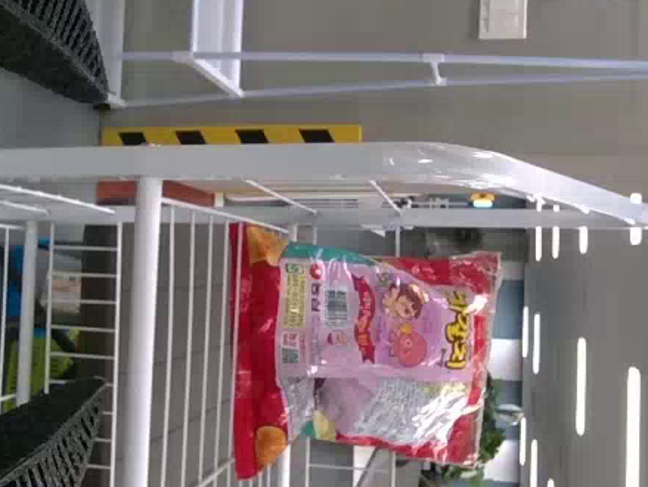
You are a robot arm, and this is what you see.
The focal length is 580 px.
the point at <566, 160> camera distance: 1.5 meters.
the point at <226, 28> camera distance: 1.6 meters.
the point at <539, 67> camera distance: 1.4 meters.
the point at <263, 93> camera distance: 1.5 meters.
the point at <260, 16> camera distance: 1.6 meters.
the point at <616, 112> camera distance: 1.4 meters.
